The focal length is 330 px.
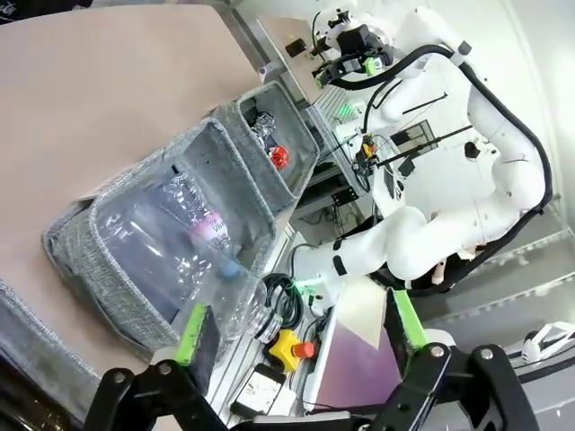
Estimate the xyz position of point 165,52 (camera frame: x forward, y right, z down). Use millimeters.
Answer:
(562, -244, -336)

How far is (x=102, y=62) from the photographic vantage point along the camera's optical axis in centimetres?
41.9

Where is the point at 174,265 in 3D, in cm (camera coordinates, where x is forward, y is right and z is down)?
(43.1, -15.6, 6.2)

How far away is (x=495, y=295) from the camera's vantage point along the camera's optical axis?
2.663 m

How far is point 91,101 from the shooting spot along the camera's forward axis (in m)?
0.387

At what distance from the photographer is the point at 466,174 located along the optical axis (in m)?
2.811

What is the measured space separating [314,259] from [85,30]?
769 mm

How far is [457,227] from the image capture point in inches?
27.63

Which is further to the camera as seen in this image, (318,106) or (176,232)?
(318,106)

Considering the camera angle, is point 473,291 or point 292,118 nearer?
point 292,118

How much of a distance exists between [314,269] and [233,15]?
2850 mm

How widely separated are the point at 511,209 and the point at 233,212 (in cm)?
60.3

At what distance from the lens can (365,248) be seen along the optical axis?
824mm

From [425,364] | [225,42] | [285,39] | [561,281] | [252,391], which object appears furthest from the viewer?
[561,281]

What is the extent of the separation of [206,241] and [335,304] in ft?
1.907

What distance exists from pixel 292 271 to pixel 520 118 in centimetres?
302.5

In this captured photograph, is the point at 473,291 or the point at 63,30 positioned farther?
the point at 473,291

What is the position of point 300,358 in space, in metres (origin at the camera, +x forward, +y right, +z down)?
(0.729, 0.031, 0.330)

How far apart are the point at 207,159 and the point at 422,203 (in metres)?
3.022

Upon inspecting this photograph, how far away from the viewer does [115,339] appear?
325mm

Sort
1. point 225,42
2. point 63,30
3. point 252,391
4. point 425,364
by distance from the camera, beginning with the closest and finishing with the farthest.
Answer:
1. point 425,364
2. point 63,30
3. point 252,391
4. point 225,42

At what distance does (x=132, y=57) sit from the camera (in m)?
0.481

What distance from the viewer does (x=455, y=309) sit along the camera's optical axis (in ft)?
9.324
